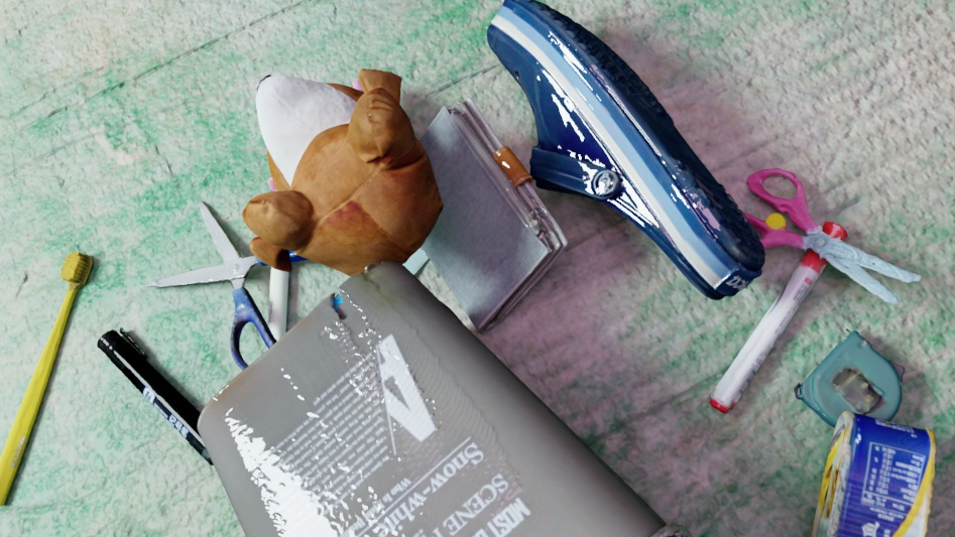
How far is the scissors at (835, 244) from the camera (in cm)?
59.9
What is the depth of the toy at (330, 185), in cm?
60.2
